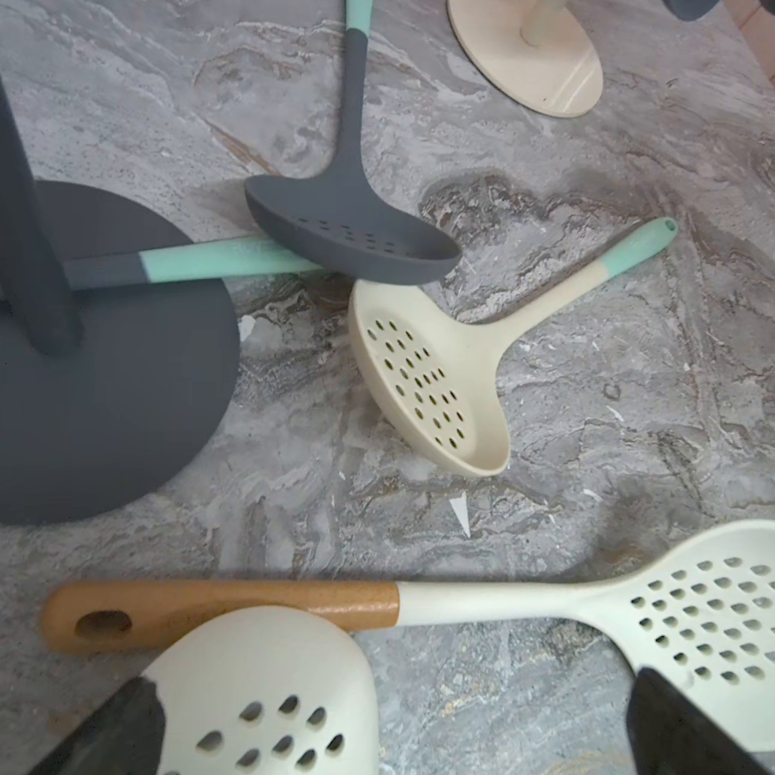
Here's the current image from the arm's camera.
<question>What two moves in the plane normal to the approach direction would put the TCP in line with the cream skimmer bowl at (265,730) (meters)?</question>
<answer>Left: 0.039 meters, down: 0.063 meters</answer>
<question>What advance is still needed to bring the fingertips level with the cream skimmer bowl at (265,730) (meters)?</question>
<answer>0.033 meters</answer>
